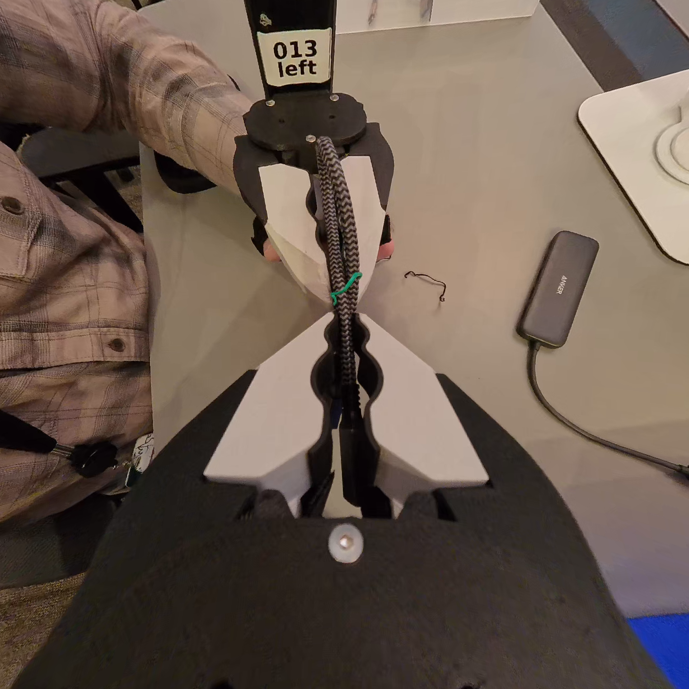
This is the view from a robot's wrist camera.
Query: Estimate depth: pixel (22, 85).
Result: It's roughly 9.9 inches from the lens.
Query: Relative to pixel (530, 490), how far back does pixel (195, 368) sit?
Result: 9.5 inches farther.
Query: Tell me the distance between the camera and pixel (611, 45).
Result: It's about 14.0 inches away.
Query: Depth check: which is nearer the camera, pixel (435, 74) or pixel (492, 293)?
Result: Pixel (492, 293) is the nearer one.
